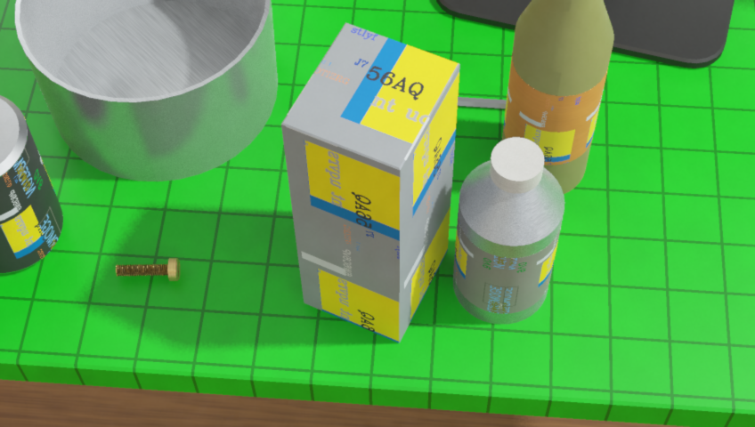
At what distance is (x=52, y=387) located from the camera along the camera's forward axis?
1679mm

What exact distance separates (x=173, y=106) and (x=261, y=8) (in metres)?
0.130

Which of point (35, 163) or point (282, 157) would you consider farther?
point (282, 157)

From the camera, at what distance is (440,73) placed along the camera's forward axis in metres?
0.697

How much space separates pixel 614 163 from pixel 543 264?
149 mm

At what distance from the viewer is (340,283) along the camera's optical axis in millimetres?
802

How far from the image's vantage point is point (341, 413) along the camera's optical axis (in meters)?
1.655

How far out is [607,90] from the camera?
94.1cm

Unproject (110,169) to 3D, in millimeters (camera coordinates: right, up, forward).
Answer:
(-185, 31, 900)

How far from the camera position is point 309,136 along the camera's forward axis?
67.9 centimetres

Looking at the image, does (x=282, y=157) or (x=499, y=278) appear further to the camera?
(x=282, y=157)

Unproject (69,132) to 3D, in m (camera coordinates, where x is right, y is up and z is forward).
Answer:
(-0.211, 0.056, 0.889)

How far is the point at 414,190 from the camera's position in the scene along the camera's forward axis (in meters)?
0.713

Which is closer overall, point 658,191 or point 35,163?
point 35,163

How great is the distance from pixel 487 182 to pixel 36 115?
1.190 feet

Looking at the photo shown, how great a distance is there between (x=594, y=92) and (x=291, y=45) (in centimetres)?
26.1

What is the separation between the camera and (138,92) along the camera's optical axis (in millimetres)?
939
